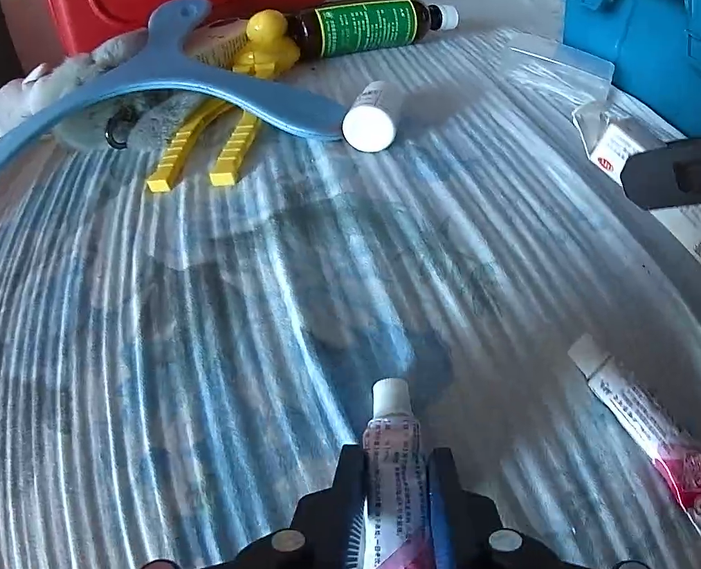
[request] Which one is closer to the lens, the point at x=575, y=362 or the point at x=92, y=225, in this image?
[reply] The point at x=575, y=362
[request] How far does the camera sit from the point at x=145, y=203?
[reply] ~213 mm
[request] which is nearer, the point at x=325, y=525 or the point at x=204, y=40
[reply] The point at x=325, y=525
